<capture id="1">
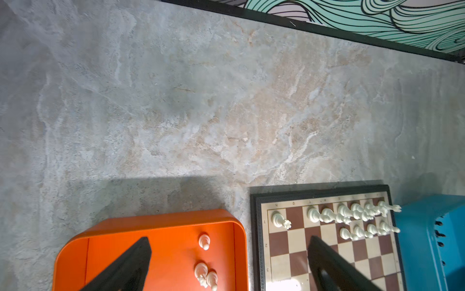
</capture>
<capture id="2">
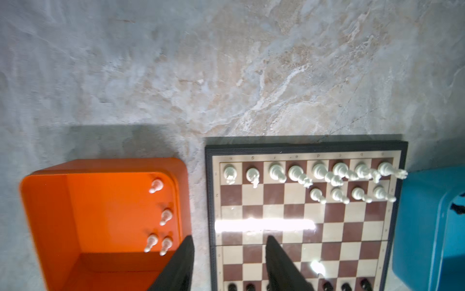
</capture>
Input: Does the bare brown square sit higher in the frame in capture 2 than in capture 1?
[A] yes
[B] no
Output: [A]
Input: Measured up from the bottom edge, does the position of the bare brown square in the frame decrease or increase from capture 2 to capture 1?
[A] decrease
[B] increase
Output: [A]
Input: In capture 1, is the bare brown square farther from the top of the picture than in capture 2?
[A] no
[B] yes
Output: [B]
